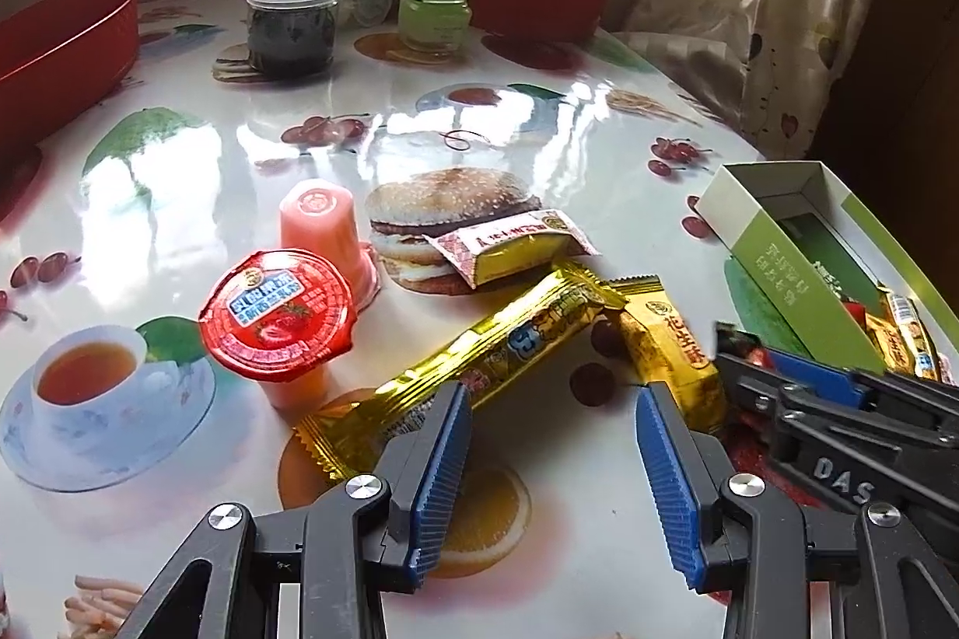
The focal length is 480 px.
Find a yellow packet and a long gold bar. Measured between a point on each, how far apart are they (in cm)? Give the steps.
Yellow packet: at (666, 350), depth ≈ 18.4 cm
Long gold bar: at (491, 358), depth ≈ 15.5 cm
Gap across the image ≈ 6.5 cm
Depth gap = 18.4 - 15.5 = 2.9 cm
Distance = √(gap across the image² + depth gap²) = √(6.5² + 2.9²) = 7.1 cm
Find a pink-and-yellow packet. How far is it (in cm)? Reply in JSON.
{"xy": [511, 249], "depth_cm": 19.9}
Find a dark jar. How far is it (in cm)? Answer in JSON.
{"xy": [293, 24], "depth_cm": 25.7}
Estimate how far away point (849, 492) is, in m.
0.10
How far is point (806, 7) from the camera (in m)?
0.59
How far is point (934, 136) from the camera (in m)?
0.70
